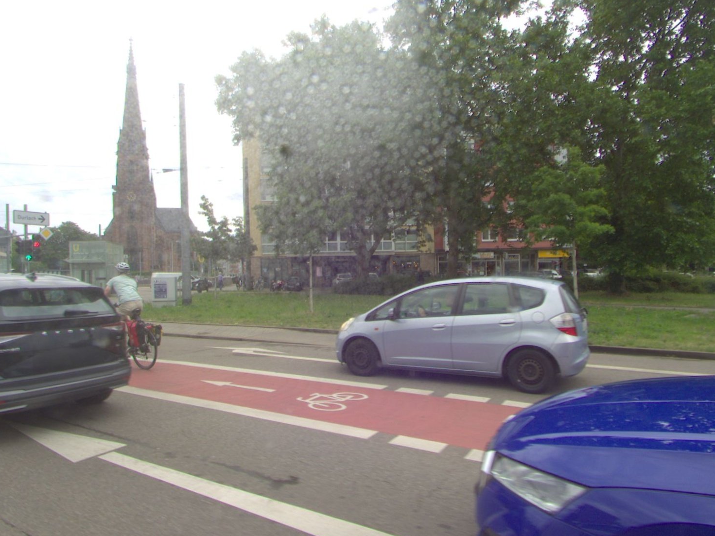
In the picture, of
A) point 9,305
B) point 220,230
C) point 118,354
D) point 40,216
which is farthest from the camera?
point 220,230

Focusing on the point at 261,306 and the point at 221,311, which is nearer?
the point at 221,311

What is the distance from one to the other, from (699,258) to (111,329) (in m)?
25.1

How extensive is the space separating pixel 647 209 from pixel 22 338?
28621 mm

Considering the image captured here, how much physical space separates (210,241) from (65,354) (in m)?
24.1

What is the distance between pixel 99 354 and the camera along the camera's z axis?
4.78 metres

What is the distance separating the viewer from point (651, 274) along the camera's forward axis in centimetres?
2733

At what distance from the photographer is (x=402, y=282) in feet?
105

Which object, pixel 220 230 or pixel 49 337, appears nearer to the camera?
pixel 49 337

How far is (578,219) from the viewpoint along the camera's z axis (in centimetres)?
1354

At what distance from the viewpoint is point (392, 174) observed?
2628cm

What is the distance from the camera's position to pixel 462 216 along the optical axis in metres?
31.1

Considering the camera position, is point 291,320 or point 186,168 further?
point 186,168

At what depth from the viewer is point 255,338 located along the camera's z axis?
39.4ft

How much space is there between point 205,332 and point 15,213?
35.3 ft

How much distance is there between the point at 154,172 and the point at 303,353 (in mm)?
16536

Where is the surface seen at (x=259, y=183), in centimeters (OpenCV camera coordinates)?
(-1049, -859, 5034)

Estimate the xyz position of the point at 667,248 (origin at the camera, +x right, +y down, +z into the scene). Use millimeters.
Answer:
(14850, -912, 23493)

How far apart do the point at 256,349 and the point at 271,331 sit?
113 inches

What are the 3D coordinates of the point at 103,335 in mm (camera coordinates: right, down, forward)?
(-2693, 688, 4957)

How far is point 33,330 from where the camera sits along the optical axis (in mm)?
4377

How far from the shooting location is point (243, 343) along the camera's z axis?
37.7ft

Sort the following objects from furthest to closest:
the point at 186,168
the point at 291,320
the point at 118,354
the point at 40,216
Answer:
the point at 186,168 > the point at 40,216 > the point at 291,320 > the point at 118,354
